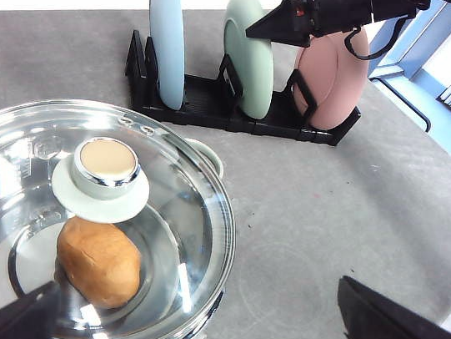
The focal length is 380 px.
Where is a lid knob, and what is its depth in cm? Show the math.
Position in the image: (104, 163)
Edge pixels: (74, 151), (134, 217)
Size in the image = sqrt((134 - 74)^2 + (217 - 151)^2) = 89 px
Physical size ≈ 6.3 cm
Depth = focal length * physical size / size in the image = 380 * 6.3 / 89 = 26.9 cm
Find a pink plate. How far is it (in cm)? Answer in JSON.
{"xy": [332, 77], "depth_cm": 63.1}
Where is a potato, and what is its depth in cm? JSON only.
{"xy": [99, 260], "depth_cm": 32.5}
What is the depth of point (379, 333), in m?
0.092
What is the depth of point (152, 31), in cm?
51.8
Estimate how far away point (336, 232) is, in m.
0.599
